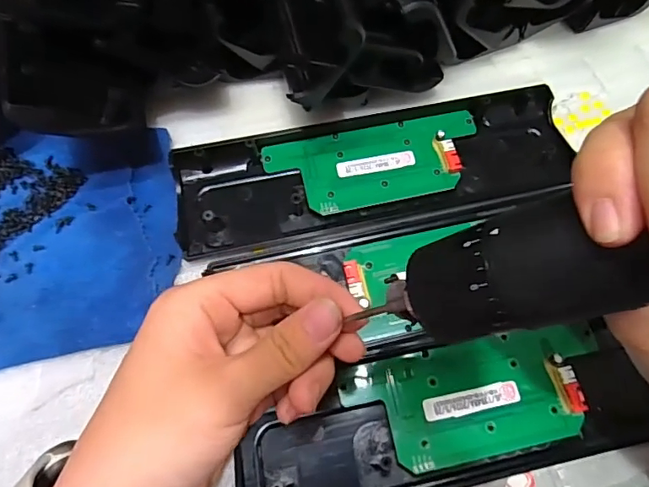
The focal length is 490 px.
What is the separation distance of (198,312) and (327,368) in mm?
56

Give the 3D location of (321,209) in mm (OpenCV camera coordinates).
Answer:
(-1, -21, 292)

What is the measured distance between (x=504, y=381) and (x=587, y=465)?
0.192 feet

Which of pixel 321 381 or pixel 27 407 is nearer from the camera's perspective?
pixel 321 381

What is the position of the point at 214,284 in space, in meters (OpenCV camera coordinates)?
(-0.043, 0.015, 0.200)

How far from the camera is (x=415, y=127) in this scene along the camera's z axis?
0.310m

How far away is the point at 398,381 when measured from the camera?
0.256 metres

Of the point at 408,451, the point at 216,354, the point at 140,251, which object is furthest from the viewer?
the point at 140,251

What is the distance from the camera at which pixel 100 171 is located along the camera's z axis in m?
0.311

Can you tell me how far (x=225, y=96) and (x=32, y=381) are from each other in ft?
0.666

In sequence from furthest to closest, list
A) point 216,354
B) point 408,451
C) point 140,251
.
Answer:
1. point 140,251
2. point 408,451
3. point 216,354

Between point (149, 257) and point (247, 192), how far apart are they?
0.067 m

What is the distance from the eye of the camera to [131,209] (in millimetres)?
296

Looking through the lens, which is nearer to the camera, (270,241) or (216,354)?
(216,354)

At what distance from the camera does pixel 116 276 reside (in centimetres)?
28.5

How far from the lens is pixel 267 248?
0.298 meters

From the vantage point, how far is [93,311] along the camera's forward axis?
27.8cm

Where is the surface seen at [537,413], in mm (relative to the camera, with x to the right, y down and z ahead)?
(107, 84, 248)

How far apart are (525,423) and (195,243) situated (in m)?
0.201

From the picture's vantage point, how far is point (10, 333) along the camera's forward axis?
280mm

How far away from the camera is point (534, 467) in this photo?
0.806ft

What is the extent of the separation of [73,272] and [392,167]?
194 mm

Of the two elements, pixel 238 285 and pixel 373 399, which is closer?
pixel 238 285
